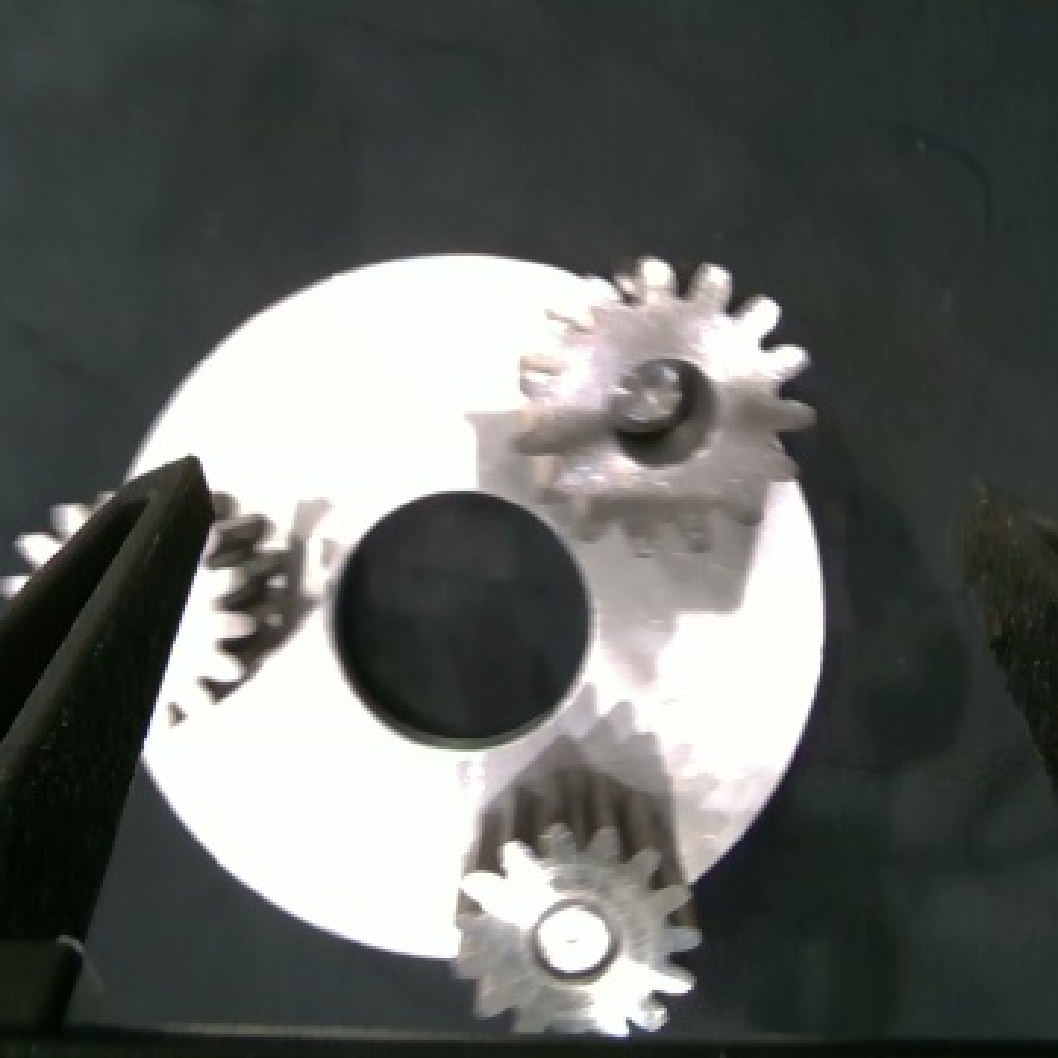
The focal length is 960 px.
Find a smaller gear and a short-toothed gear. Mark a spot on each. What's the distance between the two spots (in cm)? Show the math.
Smaller gear: at (577, 927), depth ≈ 15.8 cm
Short-toothed gear: at (656, 412), depth ≈ 15.0 cm
Difference in the image plane ≈ 8.5 cm
Depth difference = 15.8 − 15.0 = 0.8 cm
Straight-line distance = √(difference in the image plane² + depth difference²) = √(8.5² + 0.8²) = 8.5 cm
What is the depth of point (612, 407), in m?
0.144
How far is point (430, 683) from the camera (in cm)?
19.0
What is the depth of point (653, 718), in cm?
18.2
